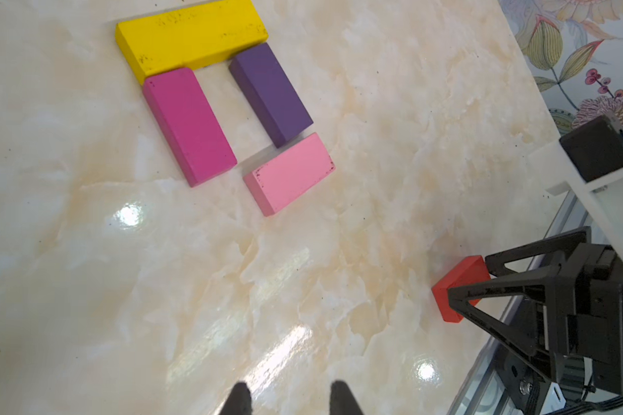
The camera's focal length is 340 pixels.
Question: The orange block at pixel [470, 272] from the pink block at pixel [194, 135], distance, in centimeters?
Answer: 25.0cm

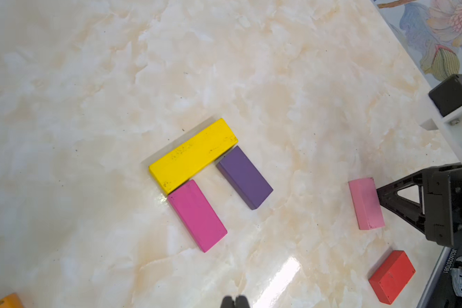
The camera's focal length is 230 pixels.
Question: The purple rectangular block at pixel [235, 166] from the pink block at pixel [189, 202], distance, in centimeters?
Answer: 5.9cm

